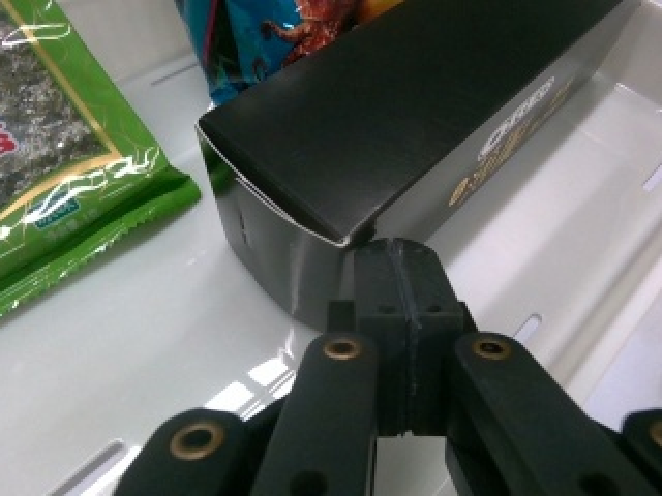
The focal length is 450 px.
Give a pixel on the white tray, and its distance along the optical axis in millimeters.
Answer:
[621,197], 173 millimeters

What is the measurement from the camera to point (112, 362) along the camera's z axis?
0.131 metres

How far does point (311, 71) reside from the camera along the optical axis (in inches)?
3.85

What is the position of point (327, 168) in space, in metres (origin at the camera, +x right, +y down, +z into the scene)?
(0.000, -0.015, 0.085)

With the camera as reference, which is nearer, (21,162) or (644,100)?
(21,162)

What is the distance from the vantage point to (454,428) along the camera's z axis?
7.2 centimetres

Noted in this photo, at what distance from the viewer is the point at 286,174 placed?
0.273ft

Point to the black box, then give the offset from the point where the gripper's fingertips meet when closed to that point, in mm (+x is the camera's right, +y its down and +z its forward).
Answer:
(396,114), offset (0, -36, -19)

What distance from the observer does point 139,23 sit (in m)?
0.184

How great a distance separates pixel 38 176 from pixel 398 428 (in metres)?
0.126

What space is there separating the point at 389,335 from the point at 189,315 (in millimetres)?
84

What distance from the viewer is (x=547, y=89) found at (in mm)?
141

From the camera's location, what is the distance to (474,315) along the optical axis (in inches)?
5.68

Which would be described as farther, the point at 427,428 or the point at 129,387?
the point at 129,387

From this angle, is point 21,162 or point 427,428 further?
point 21,162

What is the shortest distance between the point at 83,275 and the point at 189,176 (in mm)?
47

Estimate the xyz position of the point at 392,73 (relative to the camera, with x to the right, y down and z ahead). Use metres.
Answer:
(0.014, -0.039, 0.100)

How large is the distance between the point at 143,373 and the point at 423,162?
98 millimetres

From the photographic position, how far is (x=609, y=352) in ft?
0.328
